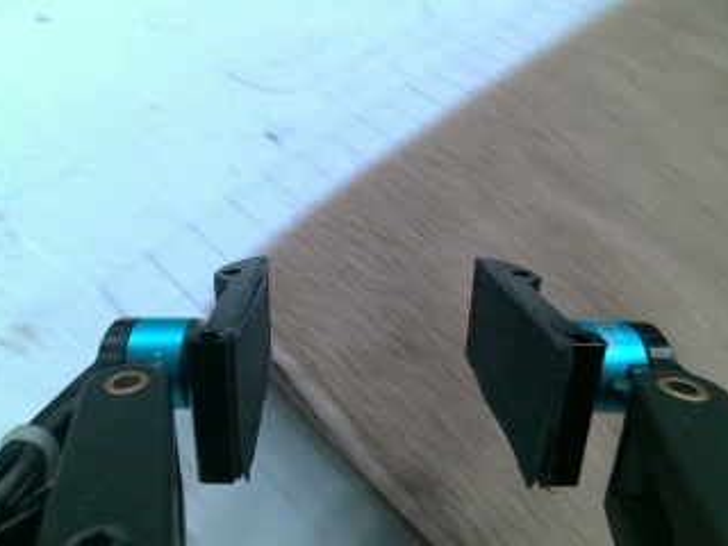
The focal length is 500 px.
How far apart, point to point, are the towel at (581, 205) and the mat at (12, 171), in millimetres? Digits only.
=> 234
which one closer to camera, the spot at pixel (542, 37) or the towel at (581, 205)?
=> towel at (581, 205)
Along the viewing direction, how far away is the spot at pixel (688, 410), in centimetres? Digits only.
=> 6.6
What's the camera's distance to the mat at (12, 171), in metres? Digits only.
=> 0.186
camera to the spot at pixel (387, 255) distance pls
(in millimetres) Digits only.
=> 183
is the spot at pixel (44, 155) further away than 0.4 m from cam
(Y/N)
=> N
